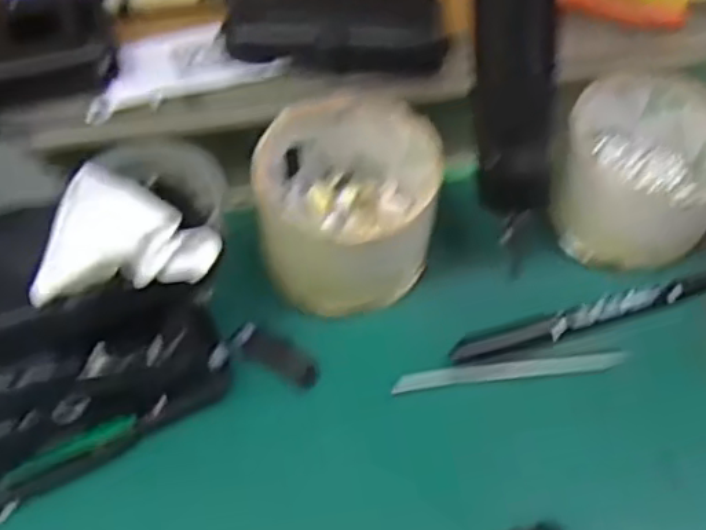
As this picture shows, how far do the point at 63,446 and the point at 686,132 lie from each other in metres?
0.324

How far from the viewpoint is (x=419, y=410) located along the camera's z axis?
338 mm

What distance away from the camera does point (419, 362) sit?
0.348 meters

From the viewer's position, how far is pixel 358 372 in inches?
13.65

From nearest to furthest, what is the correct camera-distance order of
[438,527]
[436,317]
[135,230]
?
[135,230] → [438,527] → [436,317]

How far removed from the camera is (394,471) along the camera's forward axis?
32.8 cm

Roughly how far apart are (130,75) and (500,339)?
0.694 ft

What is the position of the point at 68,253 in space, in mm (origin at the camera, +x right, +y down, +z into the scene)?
(-100, -4, 277)

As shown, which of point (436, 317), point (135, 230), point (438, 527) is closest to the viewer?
point (135, 230)

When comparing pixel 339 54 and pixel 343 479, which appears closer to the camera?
pixel 343 479

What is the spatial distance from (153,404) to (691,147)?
0.934 ft

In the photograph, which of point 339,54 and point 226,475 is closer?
point 226,475

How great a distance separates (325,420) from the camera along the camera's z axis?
33.5cm

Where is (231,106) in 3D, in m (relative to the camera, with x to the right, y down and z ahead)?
(-0.057, -0.074, 0.368)

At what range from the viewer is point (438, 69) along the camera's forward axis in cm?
37.9

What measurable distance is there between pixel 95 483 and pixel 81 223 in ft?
0.345

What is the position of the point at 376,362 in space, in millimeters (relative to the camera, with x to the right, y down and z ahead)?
(10, 43, 349)

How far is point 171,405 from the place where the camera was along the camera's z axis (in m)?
0.327

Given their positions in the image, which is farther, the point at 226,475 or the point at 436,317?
the point at 436,317

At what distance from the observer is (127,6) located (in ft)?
1.287

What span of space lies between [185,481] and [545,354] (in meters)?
0.165

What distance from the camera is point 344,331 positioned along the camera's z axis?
0.360 meters

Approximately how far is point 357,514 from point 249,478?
4.6 centimetres
